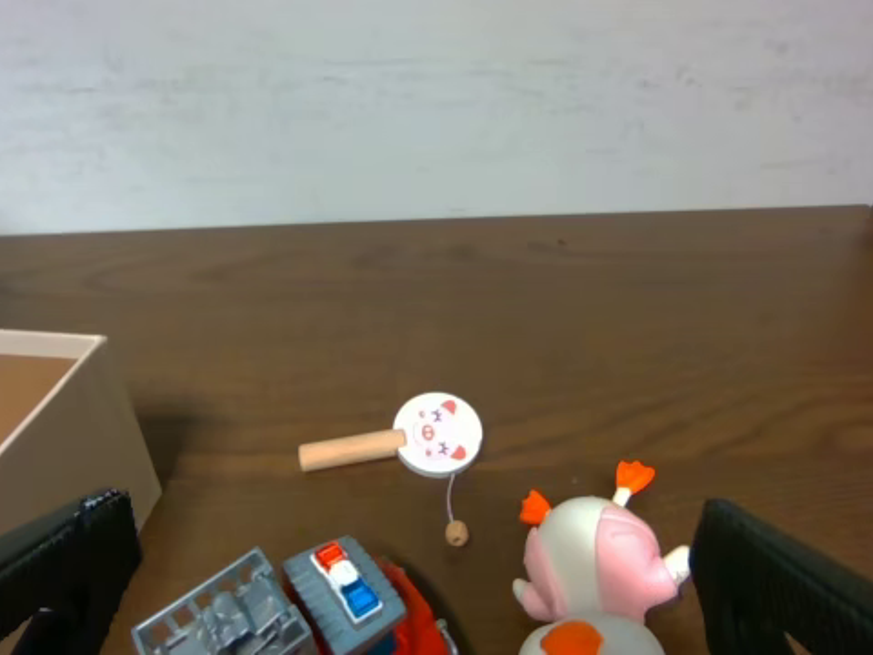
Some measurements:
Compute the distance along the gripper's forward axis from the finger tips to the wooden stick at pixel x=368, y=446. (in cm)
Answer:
about 19.6 cm
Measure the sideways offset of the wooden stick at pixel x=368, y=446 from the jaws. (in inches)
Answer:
left 0.9 in
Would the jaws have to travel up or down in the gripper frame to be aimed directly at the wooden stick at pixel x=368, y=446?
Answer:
down
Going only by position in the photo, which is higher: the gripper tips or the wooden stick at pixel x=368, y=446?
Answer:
the wooden stick at pixel x=368, y=446
